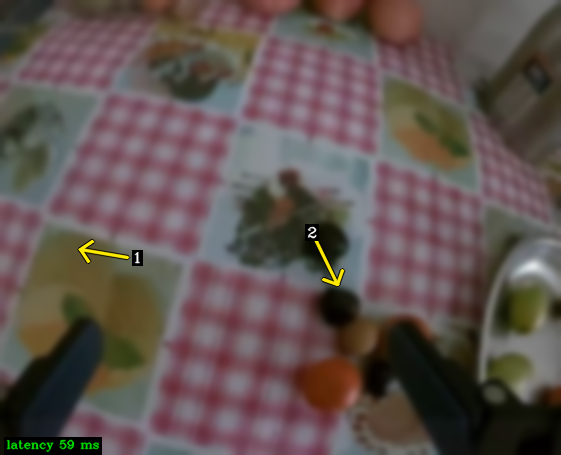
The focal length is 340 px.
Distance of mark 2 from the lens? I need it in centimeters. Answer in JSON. {"answer_cm": 24.1}
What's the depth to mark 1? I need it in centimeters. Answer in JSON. {"answer_cm": 21.2}
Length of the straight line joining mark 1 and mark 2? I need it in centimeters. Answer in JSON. {"answer_cm": 18.6}
